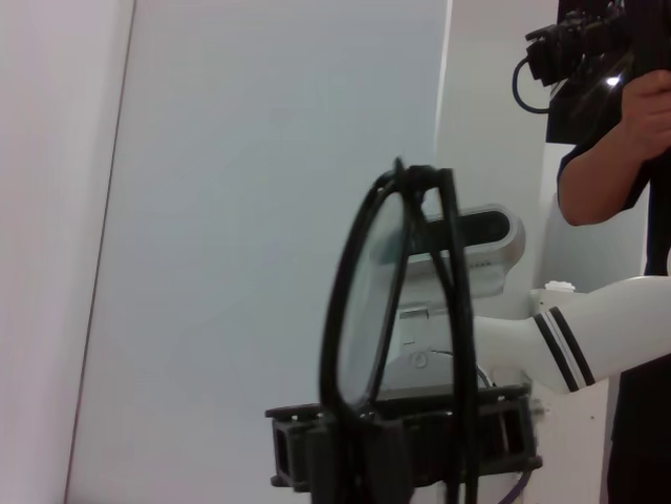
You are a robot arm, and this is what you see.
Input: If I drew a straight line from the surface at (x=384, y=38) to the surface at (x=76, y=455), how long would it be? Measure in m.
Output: approximately 0.611 m
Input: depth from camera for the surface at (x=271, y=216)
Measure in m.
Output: approximately 0.750 m
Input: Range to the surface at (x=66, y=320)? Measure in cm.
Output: approximately 71.7 cm
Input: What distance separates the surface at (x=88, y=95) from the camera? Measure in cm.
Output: approximately 70.8 cm
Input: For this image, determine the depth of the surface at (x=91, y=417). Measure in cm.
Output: approximately 76.8 cm
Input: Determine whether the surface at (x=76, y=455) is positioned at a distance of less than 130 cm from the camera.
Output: yep
